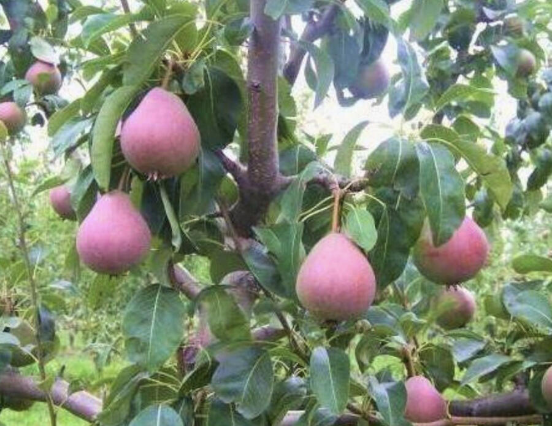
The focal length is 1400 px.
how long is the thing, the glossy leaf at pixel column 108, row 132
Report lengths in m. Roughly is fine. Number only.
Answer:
0.09
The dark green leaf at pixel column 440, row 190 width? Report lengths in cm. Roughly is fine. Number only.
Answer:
4
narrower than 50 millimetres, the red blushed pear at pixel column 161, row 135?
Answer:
No
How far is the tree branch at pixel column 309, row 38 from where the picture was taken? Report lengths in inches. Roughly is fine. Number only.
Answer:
58
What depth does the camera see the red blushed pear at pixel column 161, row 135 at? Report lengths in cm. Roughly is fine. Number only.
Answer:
124
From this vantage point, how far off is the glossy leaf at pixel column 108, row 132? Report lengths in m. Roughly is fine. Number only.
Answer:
1.27
